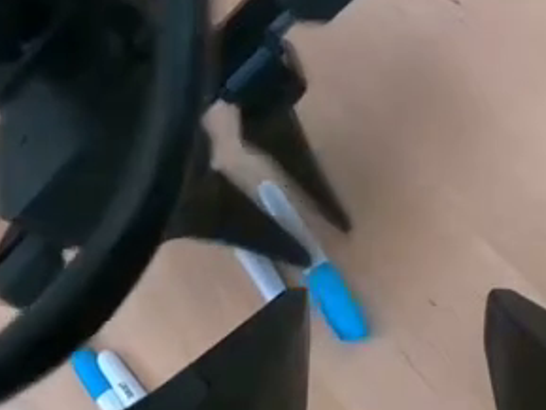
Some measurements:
For this image, is the camera closer to pixel column 276, row 378 or not, when compared with pixel column 135, row 358?
(a) Yes
(b) No
a
Which has the larger distance to the camera, pixel column 63, row 59 or pixel column 392, row 135?
(a) pixel column 63, row 59
(b) pixel column 392, row 135
b
What's the camera's distance to pixel column 231, row 144?
(a) 23.7 inches
(b) 6.4 inches
(c) 12.3 inches
(d) 3.3 inches
c
What depth would a depth sensor at the camera report for pixel column 42, row 14?
(a) 3.8 inches
(b) 7.2 inches
(c) 13.5 inches
b
distance from pixel column 135, row 358 to pixel column 42, row 14?
(a) 26.8 inches
(b) 4.0 inches
(c) 14.3 inches
(d) 7.6 inches
d
How far away does pixel column 8, row 108 sit from the point where this was shot?
(a) 7.3 inches
(b) 14.2 inches
a
how far apart pixel column 231, row 144 and pixel column 8, row 108
(a) 10.1 inches
(b) 3.0 inches
(c) 1.7 inches
(d) 5.5 inches
d
Judging from the image, how far is pixel column 63, row 59 from pixel column 392, row 135?
(a) 5.7 inches
(b) 1.7 inches
(c) 3.1 inches
a
